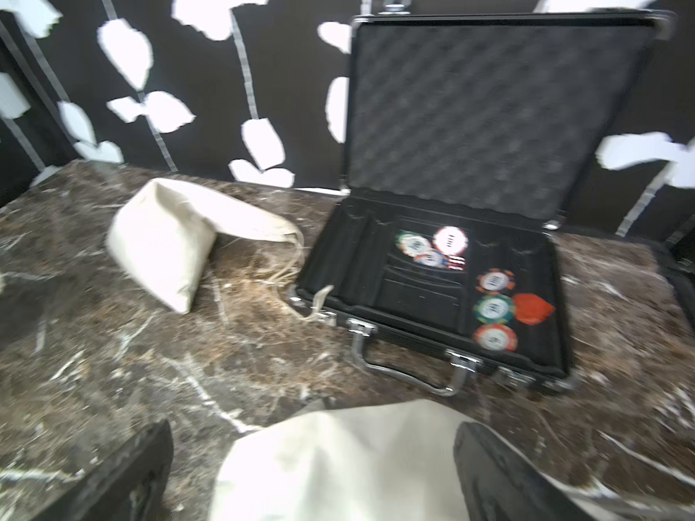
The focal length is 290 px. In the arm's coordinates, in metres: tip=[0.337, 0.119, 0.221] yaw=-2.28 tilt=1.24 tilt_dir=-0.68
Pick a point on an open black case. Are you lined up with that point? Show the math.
Open black case: at (460, 293)
Where the gripper would land if lowered straight down: (326, 504)
Gap right in the image ≈ 0.170 m
Gap up in the image ≈ 0.204 m
Image right, in the arm's axes = (cos(yaw), sin(yaw)) = (cos(-2.28), sin(-2.28)) = (-0.651, -0.759)
Image up, in the arm's axes = (-sin(yaw), cos(yaw)) = (0.759, -0.651)
Move = gap right × image right + gap up × image up = 0.170 × (-0.651, -0.759) + 0.204 × (0.759, -0.651) = (0.044, -0.262) m
Target = tip + move = (0.337, 0.119) + (0.044, -0.262) = (0.381, -0.143) m
Distance to move = √(0.044² + (-0.262)²) = 0.266 m
Lined up (within 0.02 m)? 0.266 ≥ 0.02, so no
